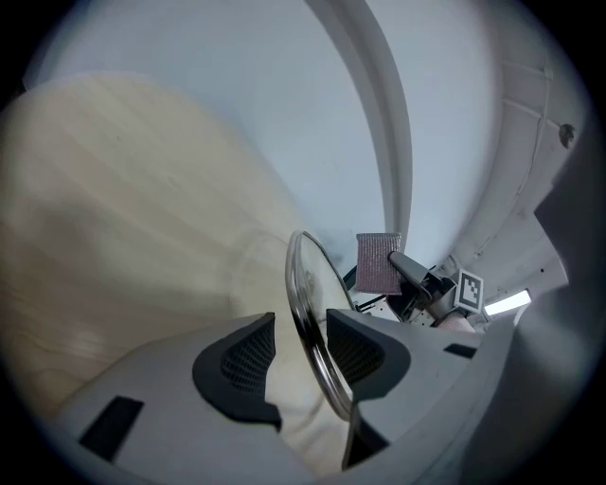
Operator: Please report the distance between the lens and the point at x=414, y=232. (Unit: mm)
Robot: 1218 millimetres
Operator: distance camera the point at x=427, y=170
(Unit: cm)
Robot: 73.5 centimetres
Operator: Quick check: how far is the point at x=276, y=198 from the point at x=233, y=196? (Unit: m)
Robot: 0.249 metres
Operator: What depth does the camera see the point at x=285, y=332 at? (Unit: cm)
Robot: 17.0 centimetres
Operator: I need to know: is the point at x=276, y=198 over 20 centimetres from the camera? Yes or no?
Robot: yes
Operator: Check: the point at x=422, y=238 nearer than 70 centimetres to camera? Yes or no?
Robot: no
